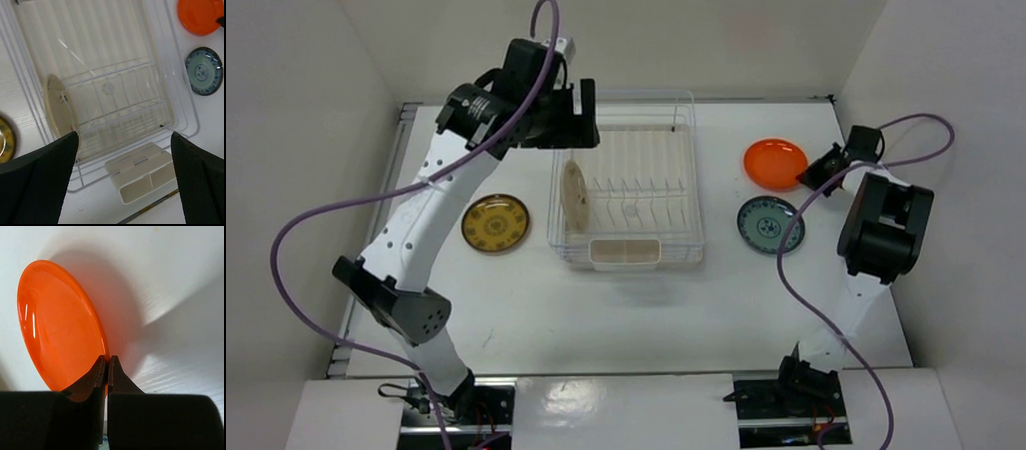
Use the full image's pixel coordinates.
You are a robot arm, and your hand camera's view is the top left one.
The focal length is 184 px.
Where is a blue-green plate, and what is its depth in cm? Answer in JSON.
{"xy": [204, 71], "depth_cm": 57.5}
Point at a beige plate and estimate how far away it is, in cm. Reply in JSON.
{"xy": [58, 110], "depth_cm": 31.6}
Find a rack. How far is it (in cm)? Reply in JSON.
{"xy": [186, 116], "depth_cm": 56.0}
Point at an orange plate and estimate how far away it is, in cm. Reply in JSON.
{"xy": [200, 16], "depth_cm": 56.0}
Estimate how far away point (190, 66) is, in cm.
55.6
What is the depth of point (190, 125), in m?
0.567
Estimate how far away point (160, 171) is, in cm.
36.5
